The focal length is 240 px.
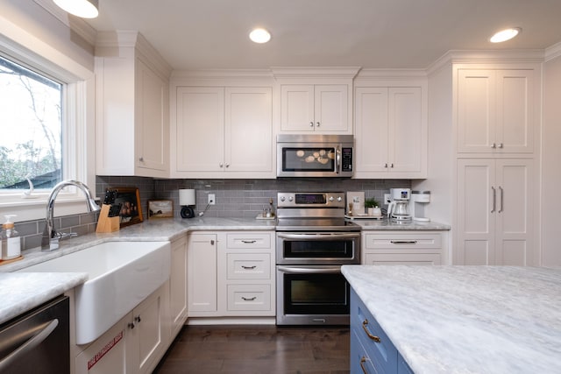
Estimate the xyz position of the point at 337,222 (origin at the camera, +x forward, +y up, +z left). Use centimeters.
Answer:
(244, -36, -57)

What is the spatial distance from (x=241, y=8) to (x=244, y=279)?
2105mm

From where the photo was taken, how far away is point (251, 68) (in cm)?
246

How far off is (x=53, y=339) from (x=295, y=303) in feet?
5.58

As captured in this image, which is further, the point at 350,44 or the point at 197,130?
the point at 197,130

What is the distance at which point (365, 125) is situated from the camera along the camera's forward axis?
2.54 m

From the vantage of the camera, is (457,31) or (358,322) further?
(457,31)

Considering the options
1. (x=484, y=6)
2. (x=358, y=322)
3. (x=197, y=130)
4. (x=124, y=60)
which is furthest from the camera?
(x=197, y=130)

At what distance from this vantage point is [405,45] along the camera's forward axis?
2.06 metres

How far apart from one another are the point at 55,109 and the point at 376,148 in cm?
271

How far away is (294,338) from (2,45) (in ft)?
8.77

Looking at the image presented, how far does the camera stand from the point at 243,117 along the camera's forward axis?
2.53 m

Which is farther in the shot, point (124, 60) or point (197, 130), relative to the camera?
point (197, 130)

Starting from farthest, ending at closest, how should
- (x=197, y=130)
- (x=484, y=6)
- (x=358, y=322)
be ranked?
1. (x=197, y=130)
2. (x=484, y=6)
3. (x=358, y=322)

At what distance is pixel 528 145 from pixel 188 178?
10.5 ft

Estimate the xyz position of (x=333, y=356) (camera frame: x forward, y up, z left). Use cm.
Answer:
(184, -128, -40)

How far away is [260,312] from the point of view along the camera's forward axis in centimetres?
220

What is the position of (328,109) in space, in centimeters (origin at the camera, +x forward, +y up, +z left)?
(250, 80, -49)

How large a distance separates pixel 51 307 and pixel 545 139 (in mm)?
3474

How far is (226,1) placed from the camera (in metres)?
1.56

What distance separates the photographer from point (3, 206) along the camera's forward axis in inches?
49.7

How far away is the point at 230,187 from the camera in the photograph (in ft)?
9.20

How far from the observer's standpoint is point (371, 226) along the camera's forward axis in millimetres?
2207
